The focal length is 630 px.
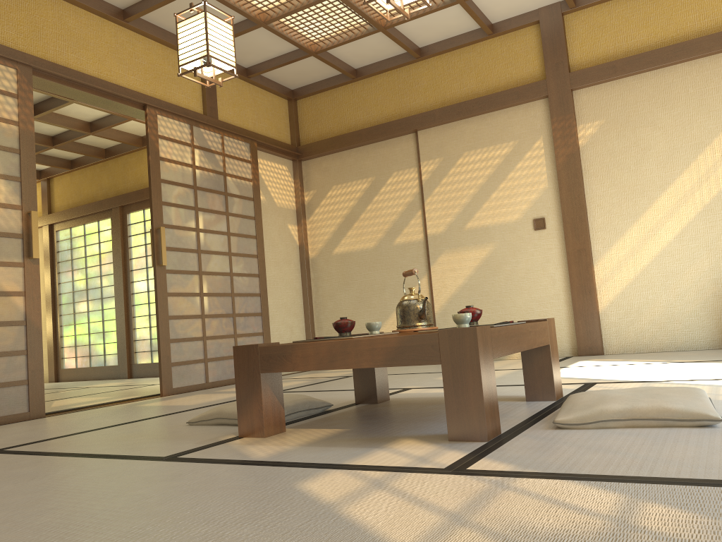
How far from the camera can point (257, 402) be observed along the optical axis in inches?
93.1

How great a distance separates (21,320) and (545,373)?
10.2ft

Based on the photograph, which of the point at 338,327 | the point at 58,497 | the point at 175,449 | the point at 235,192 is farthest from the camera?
the point at 235,192

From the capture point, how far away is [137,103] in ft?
15.9

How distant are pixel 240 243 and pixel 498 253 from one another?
2319 mm

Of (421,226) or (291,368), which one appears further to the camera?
(421,226)

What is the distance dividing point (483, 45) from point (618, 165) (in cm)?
168

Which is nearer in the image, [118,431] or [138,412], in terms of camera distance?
[118,431]

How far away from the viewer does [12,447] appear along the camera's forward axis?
105 inches

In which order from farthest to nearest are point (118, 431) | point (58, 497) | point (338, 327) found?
point (118, 431)
point (338, 327)
point (58, 497)

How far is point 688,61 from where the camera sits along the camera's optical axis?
4.86 meters

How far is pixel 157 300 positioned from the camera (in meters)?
4.76

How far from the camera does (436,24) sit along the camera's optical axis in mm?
5536

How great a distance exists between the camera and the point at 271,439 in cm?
230

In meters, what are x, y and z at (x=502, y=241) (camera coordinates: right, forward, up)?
(1.26, 5.58, 0.27)

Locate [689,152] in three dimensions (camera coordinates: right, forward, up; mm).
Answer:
(2545, 4838, 919)

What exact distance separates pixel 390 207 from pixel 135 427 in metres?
3.75

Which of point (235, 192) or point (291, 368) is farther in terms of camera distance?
point (235, 192)

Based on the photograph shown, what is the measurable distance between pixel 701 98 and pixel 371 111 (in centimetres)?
294

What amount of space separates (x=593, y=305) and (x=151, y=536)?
449 centimetres

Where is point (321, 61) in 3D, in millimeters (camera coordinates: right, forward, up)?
(-374, 5866, 1968)

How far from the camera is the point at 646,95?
5009 millimetres

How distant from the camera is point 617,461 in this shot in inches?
60.0
